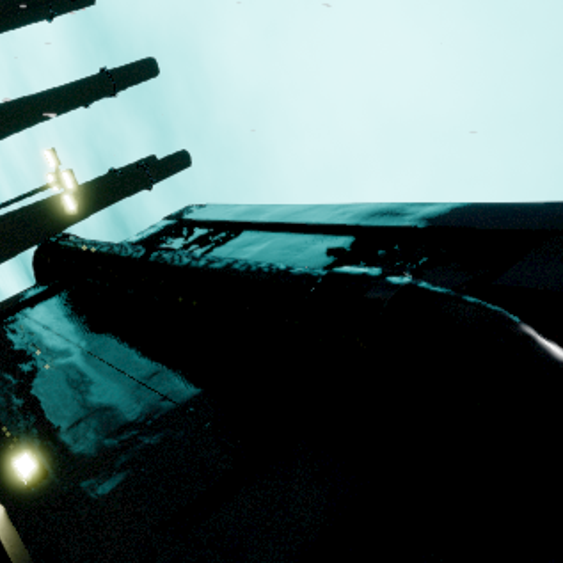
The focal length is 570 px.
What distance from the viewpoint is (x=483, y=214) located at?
940 centimetres

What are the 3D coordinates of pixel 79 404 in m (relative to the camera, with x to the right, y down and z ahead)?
(-3.01, 1.80, 7.97)

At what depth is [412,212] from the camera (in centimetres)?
1045

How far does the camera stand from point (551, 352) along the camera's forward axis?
4.83m

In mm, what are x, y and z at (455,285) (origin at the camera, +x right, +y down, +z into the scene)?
(2264, 52, 8070)

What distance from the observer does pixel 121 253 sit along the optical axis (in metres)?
10.1

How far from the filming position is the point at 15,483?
6.56 m

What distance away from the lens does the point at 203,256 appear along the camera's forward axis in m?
8.41

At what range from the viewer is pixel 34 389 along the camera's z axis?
8.84 meters

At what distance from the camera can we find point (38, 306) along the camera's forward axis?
42.9 feet

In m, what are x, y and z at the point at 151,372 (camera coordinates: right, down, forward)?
(-1.98, 1.35, 8.24)

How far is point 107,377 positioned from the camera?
8501mm
